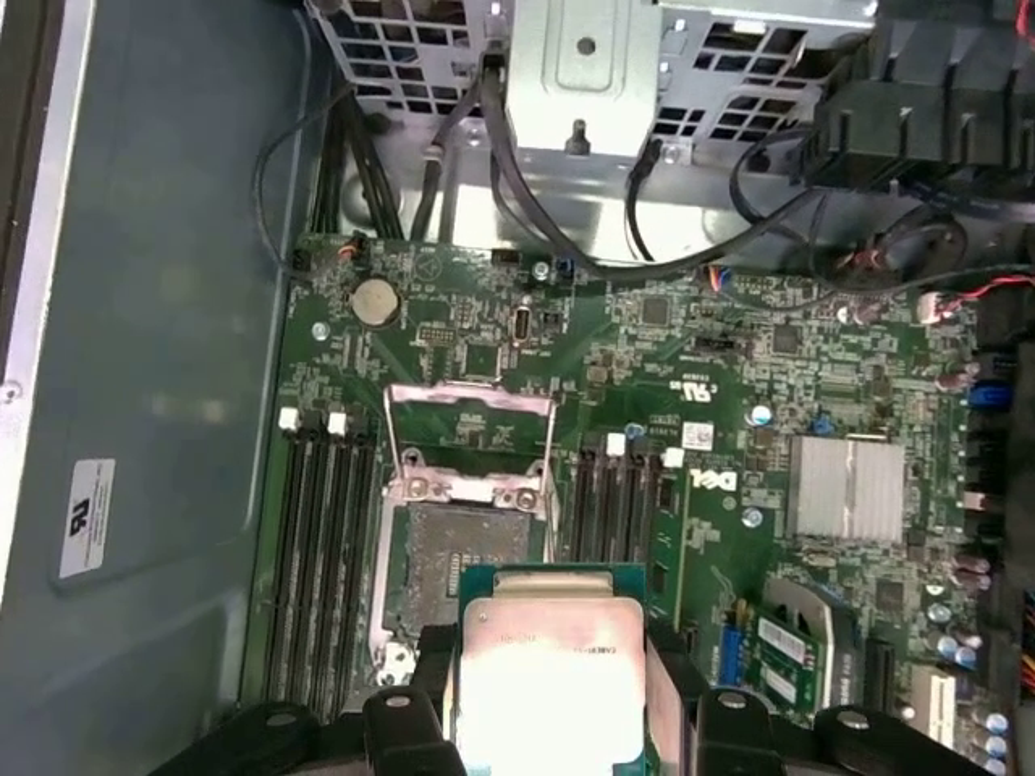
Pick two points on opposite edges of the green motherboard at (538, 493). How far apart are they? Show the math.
True size ≈ 30.0 cm
Endpoints: (267, 471), (962, 529)
Size in the image = √((962 − 267)² + (529 − 471)²) = 697 px
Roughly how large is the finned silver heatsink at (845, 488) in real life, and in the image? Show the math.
True size ≈ 4.6 cm
Endpoints: (792, 485), (903, 493)
Size in the image = √((903 − 792)² + (493 − 485)²) = 111 px
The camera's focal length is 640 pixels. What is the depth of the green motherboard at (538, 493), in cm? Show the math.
Depth = focal length × true size ÷ size in the image = 640 × 30.0 ÷ 697 = 27.5 cm
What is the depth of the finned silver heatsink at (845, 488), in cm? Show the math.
Depth = focal length × true size ÷ size in the image = 640 × 4.6 ÷ 111 = 26.5 cm
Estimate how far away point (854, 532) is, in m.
0.263
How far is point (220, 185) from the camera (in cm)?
21.8
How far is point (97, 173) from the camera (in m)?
0.151
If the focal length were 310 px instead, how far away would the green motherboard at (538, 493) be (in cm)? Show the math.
Depth = focal length × true size ÷ size in the image = 310 × 30.0 ÷ 697 = 13.3 cm
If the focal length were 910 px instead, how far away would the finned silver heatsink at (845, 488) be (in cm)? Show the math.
Depth = focal length × true size ÷ size in the image = 910 × 4.6 ÷ 111 = 37.7 cm
